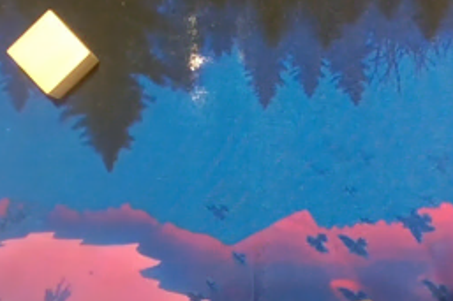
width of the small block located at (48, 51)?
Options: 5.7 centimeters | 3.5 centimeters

3.5 centimeters

